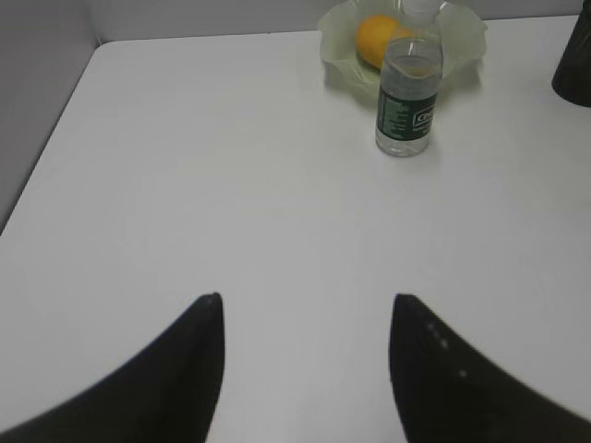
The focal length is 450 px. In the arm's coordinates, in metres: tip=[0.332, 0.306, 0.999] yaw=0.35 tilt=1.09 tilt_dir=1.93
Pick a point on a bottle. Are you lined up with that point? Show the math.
Bottle: pixel (413, 60)
Going straight down, the gripper lands: below the image
Offset right in the image ≈ 0.102 m
Offset up in the image ≈ 0.327 m
Image right, in the arm's axes = (cos(yaw), sin(yaw)) = (cos(0.35), sin(0.35)) = (0.939, 0.343)
Image up, in the arm's axes = (-sin(yaw), cos(yaw)) = (-0.343, 0.939)
Move = offset right · image right + offset up · image up = 0.102 · (0.939, 0.343) + 0.327 · (-0.343, 0.939) = (-0.016, 0.342) m
Target = tip + move = (0.332, 0.306) + (-0.016, 0.342) = (0.316, 0.648) m
Distance to move = √((-0.016)² + 0.342²) = 0.342 m
Lined up (within 0.02 m)? 0.342 ≥ 0.02, so no
